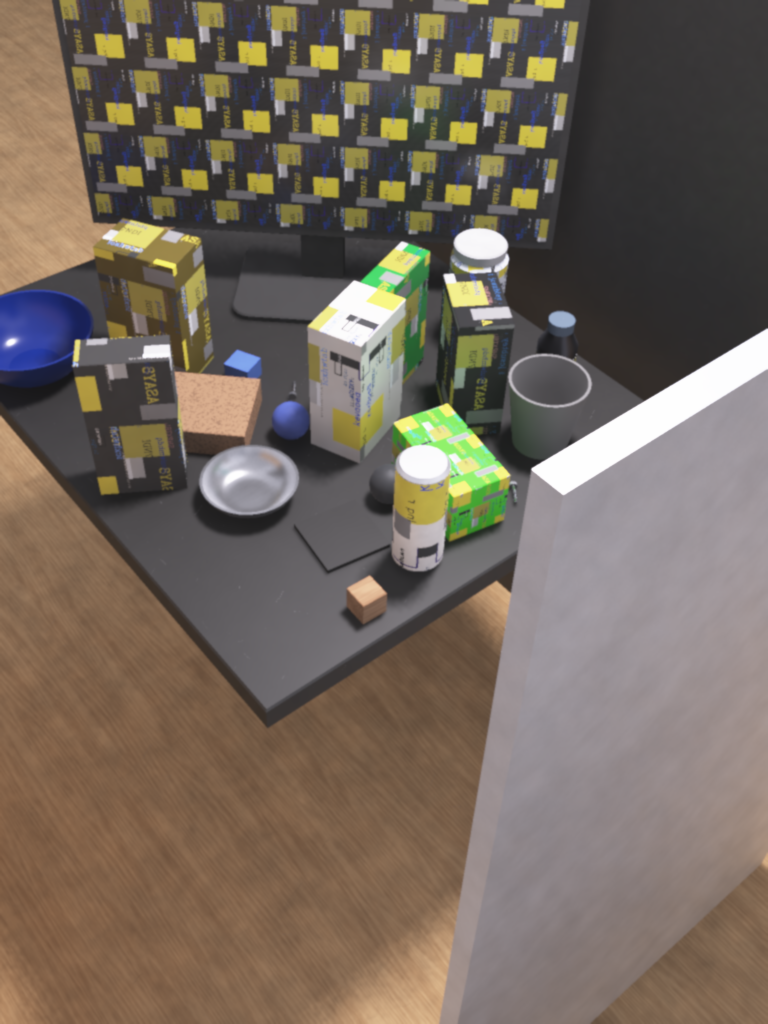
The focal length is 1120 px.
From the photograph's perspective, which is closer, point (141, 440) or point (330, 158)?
point (141, 440)

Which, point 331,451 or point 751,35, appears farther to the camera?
point 331,451

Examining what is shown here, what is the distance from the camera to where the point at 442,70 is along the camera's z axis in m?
1.263

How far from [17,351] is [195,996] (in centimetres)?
85.3

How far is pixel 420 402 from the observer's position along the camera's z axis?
1.333 metres

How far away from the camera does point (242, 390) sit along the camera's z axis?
129.0cm

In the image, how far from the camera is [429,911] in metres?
1.545

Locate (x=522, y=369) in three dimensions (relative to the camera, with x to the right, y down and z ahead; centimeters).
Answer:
(15.5, -15.9, 125.6)

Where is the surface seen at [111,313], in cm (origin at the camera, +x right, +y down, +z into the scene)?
(-31.6, -23.0, 130.3)

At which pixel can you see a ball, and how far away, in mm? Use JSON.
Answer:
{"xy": [383, 483], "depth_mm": 1186}

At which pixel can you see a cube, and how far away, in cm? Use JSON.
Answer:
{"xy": [366, 599], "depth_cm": 108.8}

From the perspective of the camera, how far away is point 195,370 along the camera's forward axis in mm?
1344

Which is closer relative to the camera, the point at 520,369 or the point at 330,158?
the point at 520,369

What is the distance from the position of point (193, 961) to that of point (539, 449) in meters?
0.824

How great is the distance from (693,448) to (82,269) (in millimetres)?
1134

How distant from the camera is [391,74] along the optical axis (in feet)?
4.167

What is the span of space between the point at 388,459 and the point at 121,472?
29.3 cm

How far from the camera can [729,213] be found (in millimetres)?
1214

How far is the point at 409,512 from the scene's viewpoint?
1086mm
